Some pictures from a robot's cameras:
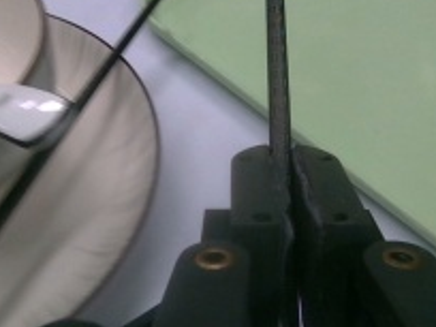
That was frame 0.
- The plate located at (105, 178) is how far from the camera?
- 20.3 cm
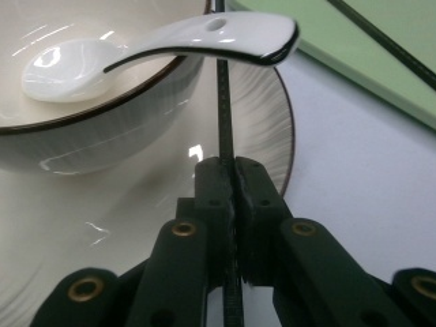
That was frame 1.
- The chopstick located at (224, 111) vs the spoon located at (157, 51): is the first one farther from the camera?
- yes
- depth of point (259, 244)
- 7.9 cm
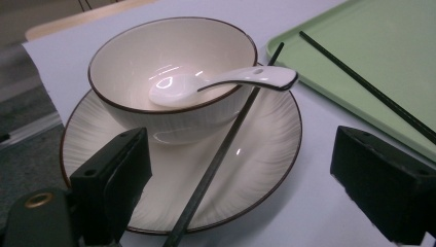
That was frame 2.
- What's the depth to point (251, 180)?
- 16.1 cm
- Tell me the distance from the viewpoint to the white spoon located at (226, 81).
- 13.6 cm
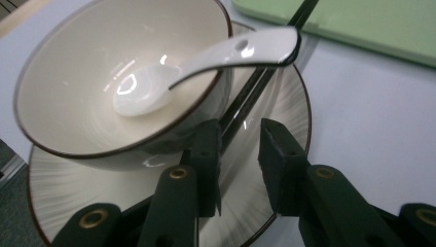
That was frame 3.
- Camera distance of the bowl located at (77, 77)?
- 14.4 cm
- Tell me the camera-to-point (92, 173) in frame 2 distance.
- 6.4 cm
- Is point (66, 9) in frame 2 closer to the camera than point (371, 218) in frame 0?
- no
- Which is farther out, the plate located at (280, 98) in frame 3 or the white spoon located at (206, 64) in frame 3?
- the plate
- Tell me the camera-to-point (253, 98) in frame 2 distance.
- 20.9 cm
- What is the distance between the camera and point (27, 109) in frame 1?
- 13.6 cm
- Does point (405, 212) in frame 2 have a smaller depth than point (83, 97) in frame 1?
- yes
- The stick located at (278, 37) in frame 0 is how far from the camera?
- 12.0 cm
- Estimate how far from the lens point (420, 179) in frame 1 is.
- 16.1 cm
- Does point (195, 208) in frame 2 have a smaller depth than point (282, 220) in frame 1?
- no
